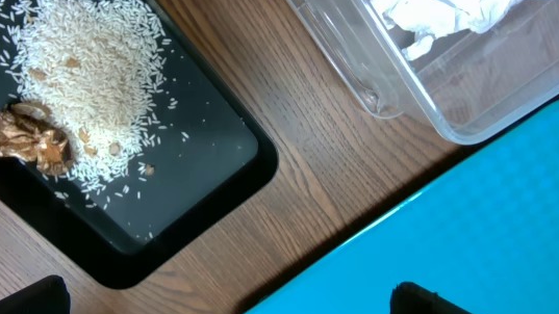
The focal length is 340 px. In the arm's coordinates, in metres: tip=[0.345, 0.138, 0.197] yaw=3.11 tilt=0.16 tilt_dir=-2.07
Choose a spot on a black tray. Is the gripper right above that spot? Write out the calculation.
Black tray: pixel (214, 168)
Where the gripper would land: (214, 141)
Gap right in the picture ≈ 0.001 m
Gap up in the picture ≈ -0.024 m
Picture right, in the arm's axes = (cos(yaw), sin(yaw)) = (cos(3.11), sin(3.11)) = (-1.000, 0.032)
Picture up, in the arm's axes = (-sin(yaw), cos(yaw)) = (-0.032, -1.000)
Move = gap right × picture right + gap up × picture up = 0.001 × (-1.000, 0.032) + (-0.024) × (-0.032, -1.000) = (0.000, 0.024) m
Target = tip + move = (0.345, 0.138) + (0.000, 0.024) = (0.345, 0.162) m
Length of the move = √(0.000² + 0.024²) = 0.024 m
Lined up (within 0.02 m)? 0.024 ≥ 0.02, so no
